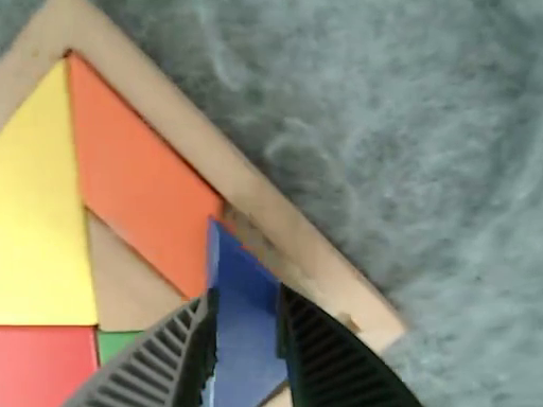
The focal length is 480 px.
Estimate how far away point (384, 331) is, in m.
0.131
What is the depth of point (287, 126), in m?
0.121
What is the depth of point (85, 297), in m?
0.126
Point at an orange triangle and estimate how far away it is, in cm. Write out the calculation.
Location: (139, 182)
Endpoints: (94, 215), (165, 143)
Apparent size = √((165 − 94)² + (215 − 143)²) = 101 px
Actual size ≈ 2.5 cm
Distance = focal length × actual size ÷ apparent size = 480 × 2.5 ÷ 101 = 11.9 cm
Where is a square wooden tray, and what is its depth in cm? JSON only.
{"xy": [300, 263], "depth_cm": 12.6}
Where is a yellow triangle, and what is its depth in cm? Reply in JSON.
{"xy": [13, 226], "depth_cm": 12.0}
